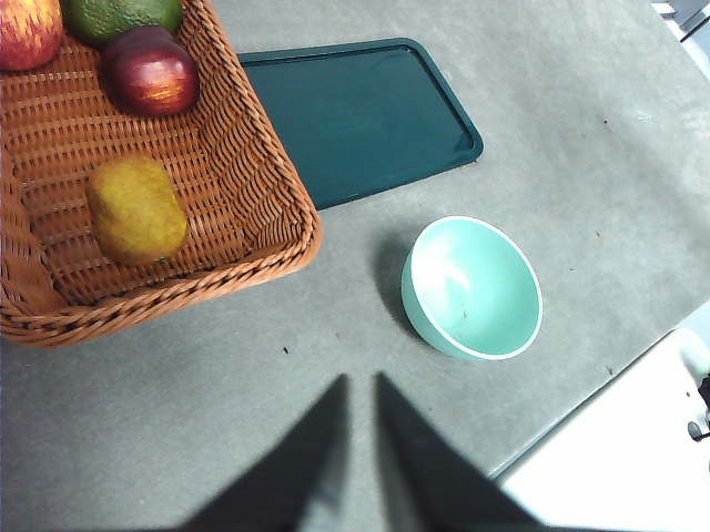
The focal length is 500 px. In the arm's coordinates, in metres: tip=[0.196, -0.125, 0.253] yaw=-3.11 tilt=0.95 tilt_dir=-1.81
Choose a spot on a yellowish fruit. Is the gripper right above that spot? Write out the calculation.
Yellowish fruit: pixel (134, 208)
Where the gripper would land: (232, 499)
Error right in the image ≈ -0.087 m
Error up in the image ≈ 0.151 m
Image right, in the arm's axes = (cos(yaw), sin(yaw)) = (cos(-3.11), sin(-3.11)) = (-1.000, -0.032)
Image up, in the arm's axes = (-sin(yaw), cos(yaw)) = (0.032, -1.000)
Move = error right × image right + error up × image up = -0.087 × (-1.000, -0.032) + 0.151 × (0.032, -1.000) = (0.092, -0.148) m
Goal = tip + move = (0.196, -0.125) + (0.092, -0.148) = (0.288, -0.273) m
Distance to move = √(0.092² + (-0.148)²) = 0.174 m
Lined up (within 0.02 m)? 0.174 ≥ 0.02, so no
